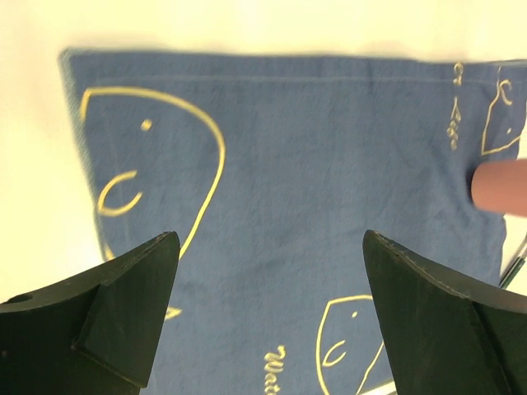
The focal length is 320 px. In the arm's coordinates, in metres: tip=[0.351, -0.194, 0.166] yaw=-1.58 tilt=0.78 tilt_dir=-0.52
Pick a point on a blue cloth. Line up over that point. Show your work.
Blue cloth: at (341, 147)
Going straight down, the gripper lands at: (199, 189)
Error right in the image ≈ 0.145 m
Error up in the image ≈ 0.030 m
Image right, in the arm's axes = (cos(yaw), sin(yaw)) = (cos(-1.58), sin(-1.58)) = (-0.009, -1.000)
Image up, in the arm's axes = (-sin(yaw), cos(yaw)) = (1.000, -0.009)
Move = error right × image right + error up × image up = 0.145 × (-0.009, -1.000) + 0.030 × (1.000, -0.009) = (0.029, -0.145) m
New position = tip + move = (0.351, -0.194) + (0.029, -0.145) = (0.380, -0.339) m
Distance to move = √(0.029² + (-0.145)²) = 0.148 m
Lined up already (within 0.02 m)? 0.148 ≥ 0.02, so no
